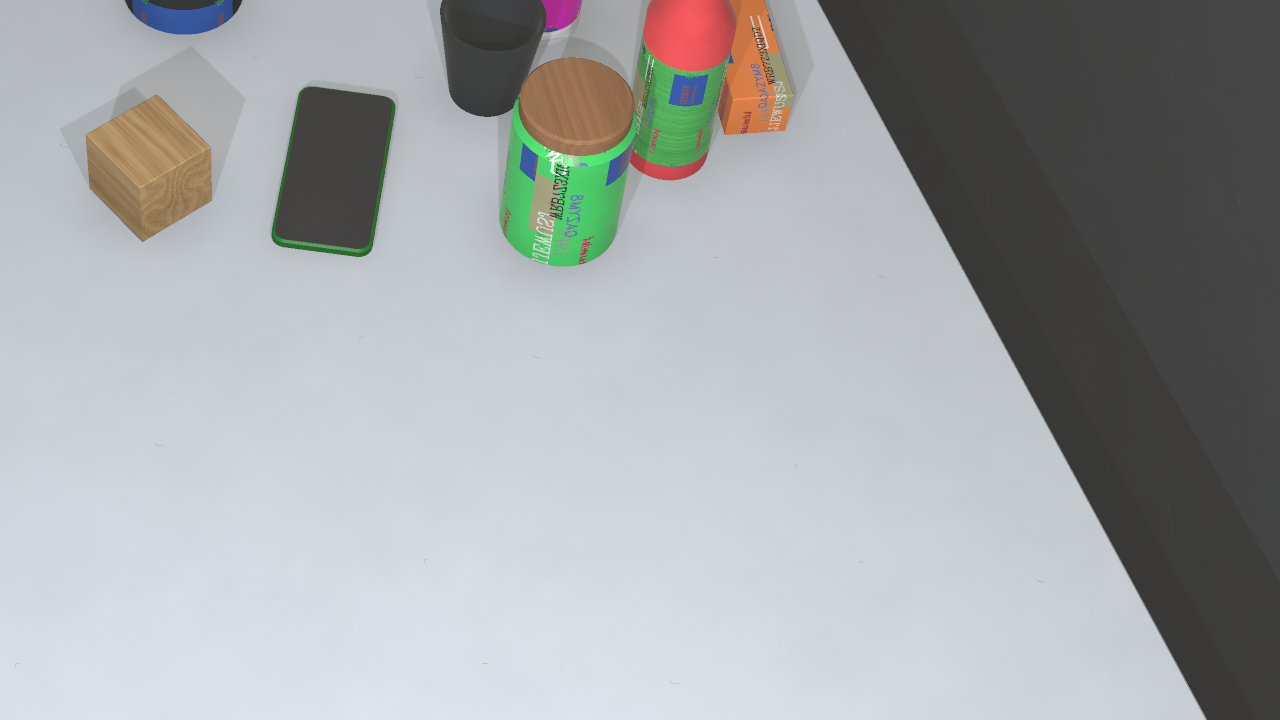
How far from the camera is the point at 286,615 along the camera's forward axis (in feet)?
5.125

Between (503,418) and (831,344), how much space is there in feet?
0.768

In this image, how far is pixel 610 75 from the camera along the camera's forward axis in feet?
5.494

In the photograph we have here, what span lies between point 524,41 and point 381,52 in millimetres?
108

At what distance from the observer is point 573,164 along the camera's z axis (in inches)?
65.02

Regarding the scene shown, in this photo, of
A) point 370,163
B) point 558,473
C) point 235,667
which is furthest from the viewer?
point 370,163

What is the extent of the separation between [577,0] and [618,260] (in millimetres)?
212

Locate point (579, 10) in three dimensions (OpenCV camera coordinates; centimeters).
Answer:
(-4.4, -25.4, 186.0)

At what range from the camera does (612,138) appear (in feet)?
5.401

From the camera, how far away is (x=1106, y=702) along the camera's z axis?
1.599 meters

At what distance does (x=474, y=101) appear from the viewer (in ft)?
5.902

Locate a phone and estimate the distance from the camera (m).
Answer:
(334,172), 1.757 m

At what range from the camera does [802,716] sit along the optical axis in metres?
1.566

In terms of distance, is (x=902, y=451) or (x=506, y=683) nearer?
(x=506, y=683)

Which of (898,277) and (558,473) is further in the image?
(898,277)

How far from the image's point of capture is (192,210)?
5.674 feet

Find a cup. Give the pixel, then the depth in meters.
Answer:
(489,51), 1.746 meters

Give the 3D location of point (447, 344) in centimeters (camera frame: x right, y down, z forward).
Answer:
(-12.7, -1.0, 169.5)

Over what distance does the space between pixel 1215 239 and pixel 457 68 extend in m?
0.556
